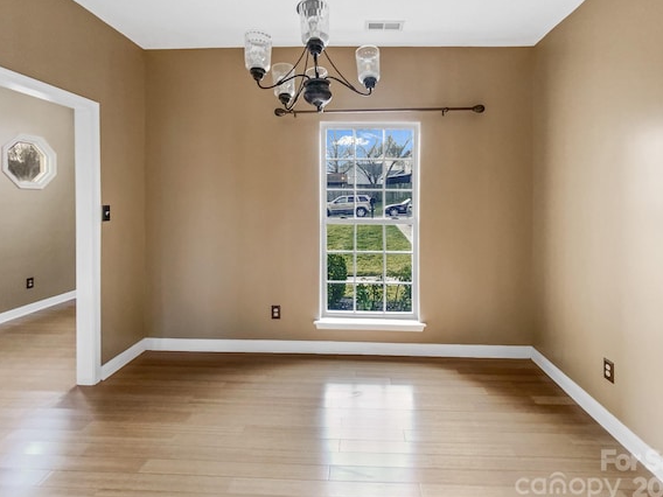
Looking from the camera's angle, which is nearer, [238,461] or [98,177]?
[238,461]

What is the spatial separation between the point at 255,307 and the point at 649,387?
9.24 feet

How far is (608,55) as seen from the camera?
2.18 metres

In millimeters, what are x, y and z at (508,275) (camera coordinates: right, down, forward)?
(1540, 236, 3244)

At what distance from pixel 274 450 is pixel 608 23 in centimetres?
314

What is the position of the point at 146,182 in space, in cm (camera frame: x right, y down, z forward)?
(-166, -60, 349)

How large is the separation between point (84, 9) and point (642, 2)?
3461 mm

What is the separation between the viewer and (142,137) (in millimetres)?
3419

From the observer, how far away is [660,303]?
1842mm

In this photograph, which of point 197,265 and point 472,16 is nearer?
point 472,16

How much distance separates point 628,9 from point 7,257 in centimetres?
609

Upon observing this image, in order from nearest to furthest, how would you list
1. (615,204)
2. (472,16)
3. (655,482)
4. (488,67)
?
(655,482), (615,204), (472,16), (488,67)

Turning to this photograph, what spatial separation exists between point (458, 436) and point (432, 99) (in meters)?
2.57

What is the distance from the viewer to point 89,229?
9.37 ft

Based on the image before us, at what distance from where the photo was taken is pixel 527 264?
323 centimetres

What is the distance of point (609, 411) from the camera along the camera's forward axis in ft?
7.31

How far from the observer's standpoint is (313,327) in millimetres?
3442

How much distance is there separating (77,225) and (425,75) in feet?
9.81

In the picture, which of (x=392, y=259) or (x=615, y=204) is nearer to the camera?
(x=615, y=204)

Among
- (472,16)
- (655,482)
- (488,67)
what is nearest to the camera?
(655,482)

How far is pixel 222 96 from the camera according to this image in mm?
3329

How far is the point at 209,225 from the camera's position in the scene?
136 inches

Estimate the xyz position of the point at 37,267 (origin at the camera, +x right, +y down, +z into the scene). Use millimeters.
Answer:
(-3666, 234, 4930)
